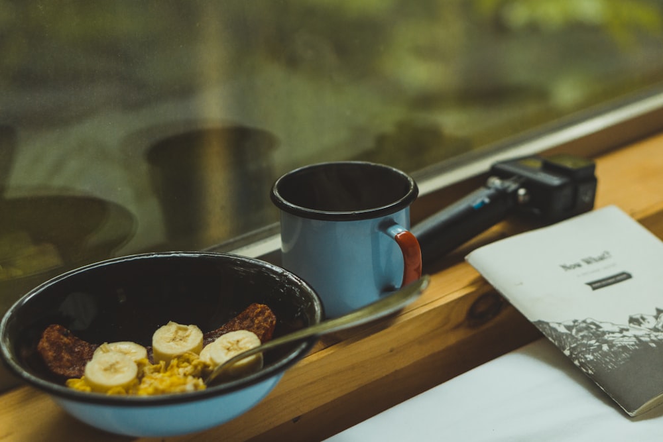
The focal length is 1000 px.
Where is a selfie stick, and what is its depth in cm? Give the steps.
Position in the image: (510, 197)
Edges: (417, 237), (593, 168)
Size in pixels = sqrt((593 - 417)**2 + (237 - 168)**2) = 189 px
Actual size ~ 13.9 cm
Distance from the camera = focal length * actual size / size in pixels = 1000 * 13.9 / 189 = 73.5 cm
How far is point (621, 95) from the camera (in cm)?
93.2
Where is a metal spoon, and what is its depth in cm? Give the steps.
Position in the image: (336, 323)
Edges: (205, 380), (427, 283)
Size in pixels = sqrt((427 - 205)**2 + (380 - 283)**2) = 242 px
Actual size ~ 12.0 cm
Distance from the camera = focal length * actual size / size in pixels = 1000 * 12.0 / 242 = 49.6 cm
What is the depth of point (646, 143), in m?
0.929
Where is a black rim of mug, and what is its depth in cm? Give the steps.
Position in the image: (345, 214)
Edges: (270, 195), (418, 191)
Size in pixels = sqrt((418 - 270)**2 + (195 - 191)**2) = 148 px
Actual size ~ 8.8 cm
Distance from the camera = focal length * actual size / size in pixels = 1000 * 8.8 / 148 = 59.5 cm
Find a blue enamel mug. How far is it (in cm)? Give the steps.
Position in the image: (347, 231)
Edges: (310, 165), (384, 293)
Size in pixels = sqrt((384 - 310)**2 + (293 - 165)**2) = 148 px
Actual size ~ 9.0 cm
Distance from the camera = focal length * actual size / size in pixels = 1000 * 9.0 / 148 = 60.8 cm
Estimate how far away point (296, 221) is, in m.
0.596
